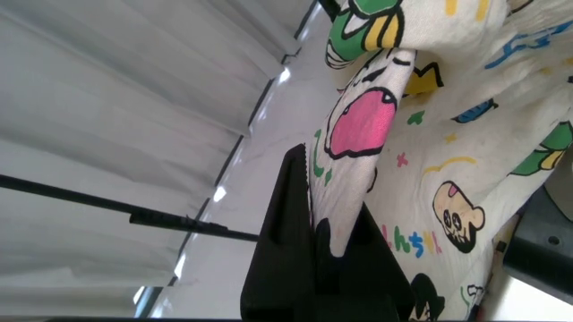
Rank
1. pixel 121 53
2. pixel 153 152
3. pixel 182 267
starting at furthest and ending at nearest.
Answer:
pixel 182 267
pixel 153 152
pixel 121 53

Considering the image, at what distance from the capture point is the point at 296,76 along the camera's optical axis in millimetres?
1622

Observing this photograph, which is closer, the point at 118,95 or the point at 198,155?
the point at 118,95

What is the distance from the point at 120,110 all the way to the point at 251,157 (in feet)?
2.218

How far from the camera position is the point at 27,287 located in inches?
46.03

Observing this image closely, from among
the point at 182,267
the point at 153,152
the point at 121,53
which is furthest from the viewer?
the point at 182,267

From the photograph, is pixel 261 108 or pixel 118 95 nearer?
pixel 118 95

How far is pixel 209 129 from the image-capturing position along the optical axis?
5.192 feet

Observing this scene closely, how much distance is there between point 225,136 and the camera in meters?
1.657

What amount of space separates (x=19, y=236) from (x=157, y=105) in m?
0.756

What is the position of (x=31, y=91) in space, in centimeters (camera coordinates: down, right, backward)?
(-25.5, -90.8, -103.2)

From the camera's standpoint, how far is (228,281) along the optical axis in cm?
142.6

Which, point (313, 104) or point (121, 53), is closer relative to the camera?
point (121, 53)

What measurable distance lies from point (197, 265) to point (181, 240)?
0.195 m

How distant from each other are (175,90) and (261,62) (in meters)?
0.500

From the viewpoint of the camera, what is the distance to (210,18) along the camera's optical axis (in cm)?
136.1

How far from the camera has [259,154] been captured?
1.594 metres

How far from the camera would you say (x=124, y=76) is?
3.993ft

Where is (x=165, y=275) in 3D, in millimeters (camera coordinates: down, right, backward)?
(633, -668, -1616)

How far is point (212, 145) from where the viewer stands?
1630 mm

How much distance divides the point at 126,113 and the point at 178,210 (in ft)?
1.952

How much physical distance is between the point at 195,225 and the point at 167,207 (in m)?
0.858

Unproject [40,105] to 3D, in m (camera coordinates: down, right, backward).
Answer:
(-0.210, -0.905, -1.066)
